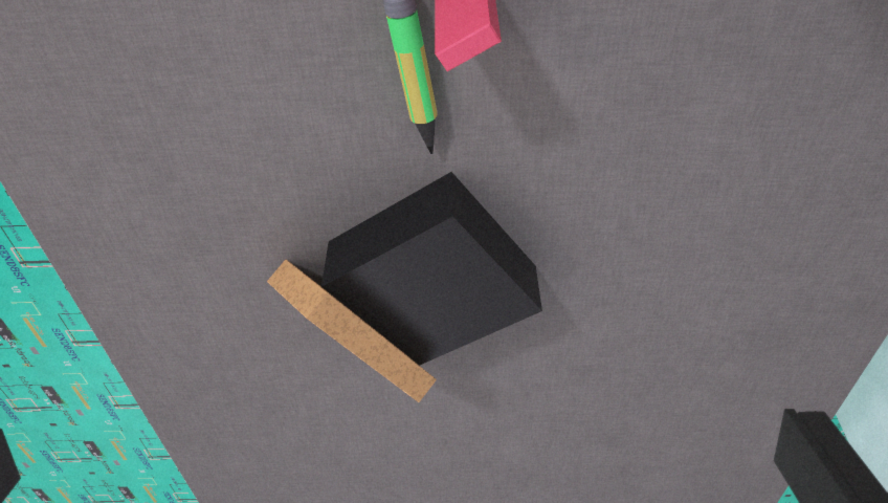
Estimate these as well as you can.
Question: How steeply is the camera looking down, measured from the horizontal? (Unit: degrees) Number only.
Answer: 45

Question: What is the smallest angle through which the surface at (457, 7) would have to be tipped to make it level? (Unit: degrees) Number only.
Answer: 90

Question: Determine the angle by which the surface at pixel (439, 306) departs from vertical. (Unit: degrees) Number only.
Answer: 90

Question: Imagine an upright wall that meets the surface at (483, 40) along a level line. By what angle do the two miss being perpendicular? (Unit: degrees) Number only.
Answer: 0

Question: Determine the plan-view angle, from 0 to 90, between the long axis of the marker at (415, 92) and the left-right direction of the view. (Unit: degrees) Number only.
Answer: 81

